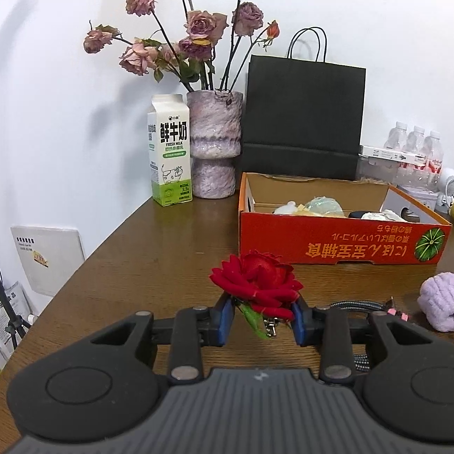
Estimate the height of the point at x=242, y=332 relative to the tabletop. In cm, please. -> 0.0
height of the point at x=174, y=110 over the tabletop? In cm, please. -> 20.0
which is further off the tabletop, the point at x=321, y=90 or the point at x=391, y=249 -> point at x=321, y=90
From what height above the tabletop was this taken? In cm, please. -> 18.5
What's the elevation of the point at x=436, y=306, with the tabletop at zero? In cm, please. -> 3.3
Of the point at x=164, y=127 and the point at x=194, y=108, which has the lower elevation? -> point at x=164, y=127
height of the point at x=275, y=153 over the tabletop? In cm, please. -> 10.8
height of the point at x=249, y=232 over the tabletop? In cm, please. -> 4.8
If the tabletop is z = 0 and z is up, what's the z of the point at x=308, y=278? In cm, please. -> 0.0
